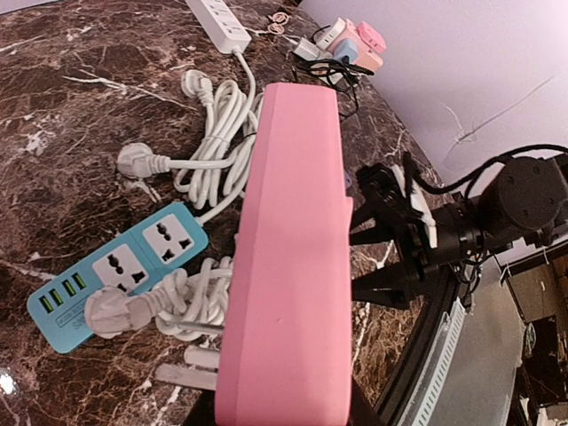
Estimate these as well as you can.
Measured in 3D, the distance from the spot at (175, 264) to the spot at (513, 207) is 26.5 centimeters.
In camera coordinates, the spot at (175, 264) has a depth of 23.3 centimeters.
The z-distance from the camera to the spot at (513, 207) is 17.6 centimeters.
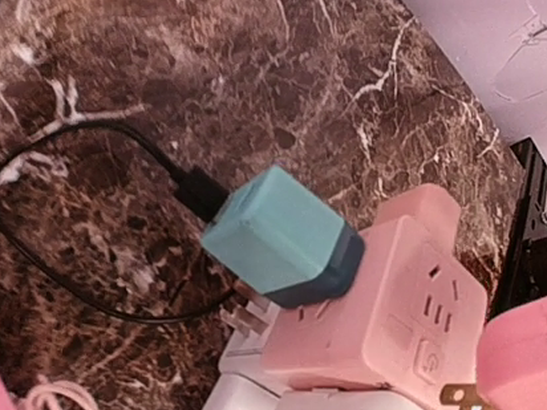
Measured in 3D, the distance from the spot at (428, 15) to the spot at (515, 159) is 21.5 centimeters.
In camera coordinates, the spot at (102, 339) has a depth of 19.4 centimeters.
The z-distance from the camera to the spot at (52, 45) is 22.3 centimeters.
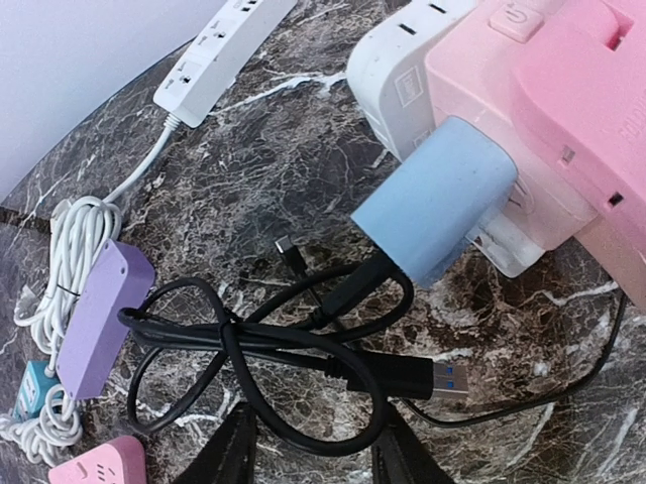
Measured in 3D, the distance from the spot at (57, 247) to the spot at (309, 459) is 29.6 centimeters.
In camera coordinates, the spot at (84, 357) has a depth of 24.3 centimeters.
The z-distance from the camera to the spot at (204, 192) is 25.8 centimeters.
